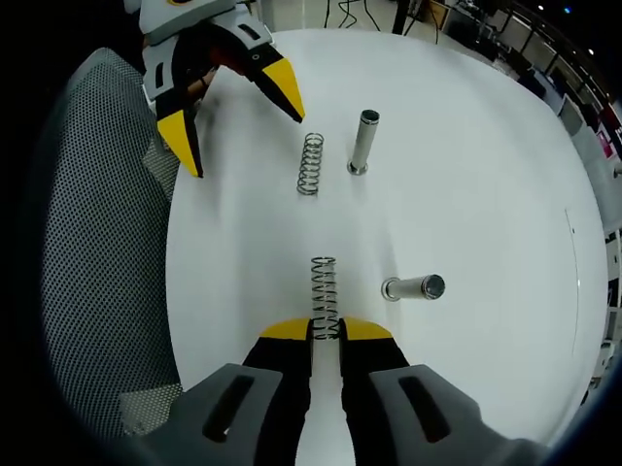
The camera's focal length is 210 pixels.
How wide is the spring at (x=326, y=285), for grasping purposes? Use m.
Close to 0.016 m.

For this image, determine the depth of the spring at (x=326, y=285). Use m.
Depth: 0.134 m.

